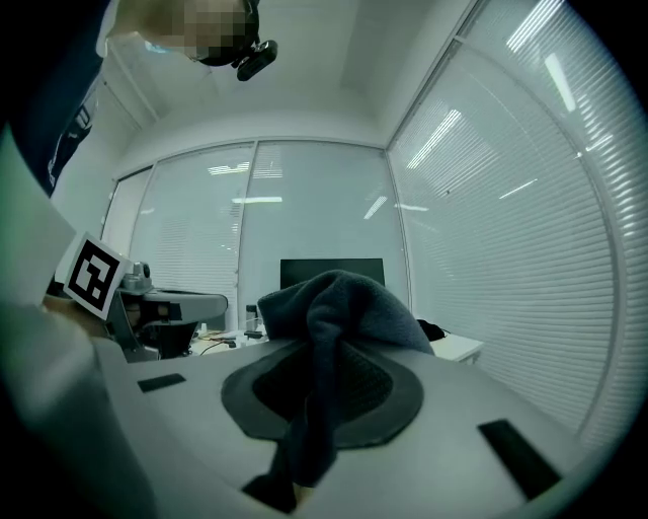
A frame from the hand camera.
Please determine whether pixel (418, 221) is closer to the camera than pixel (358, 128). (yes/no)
yes

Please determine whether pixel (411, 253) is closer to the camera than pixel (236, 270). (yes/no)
no

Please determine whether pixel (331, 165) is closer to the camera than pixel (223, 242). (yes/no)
no

